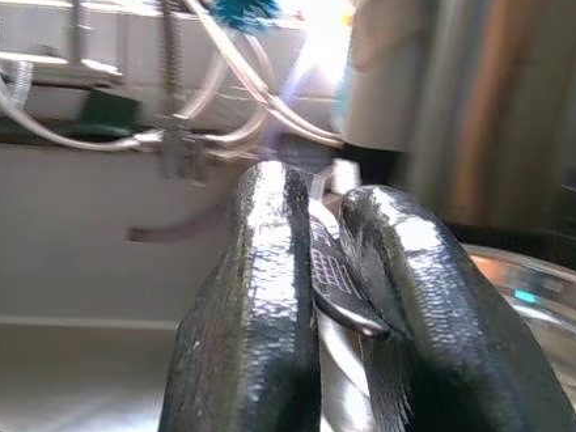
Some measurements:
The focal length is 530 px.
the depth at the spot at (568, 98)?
37.5 centimetres.

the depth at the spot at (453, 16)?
37.7 centimetres.

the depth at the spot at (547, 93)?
37.2 centimetres.

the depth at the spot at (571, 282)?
24.6 centimetres.

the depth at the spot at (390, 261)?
7.2 centimetres.

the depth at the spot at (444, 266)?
6.9 centimetres.

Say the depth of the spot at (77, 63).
52.0 centimetres.

